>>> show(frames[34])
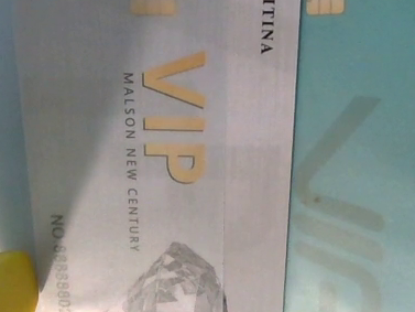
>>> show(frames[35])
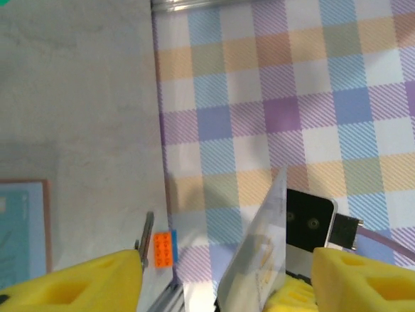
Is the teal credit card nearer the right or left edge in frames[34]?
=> right
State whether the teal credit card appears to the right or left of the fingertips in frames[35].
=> left
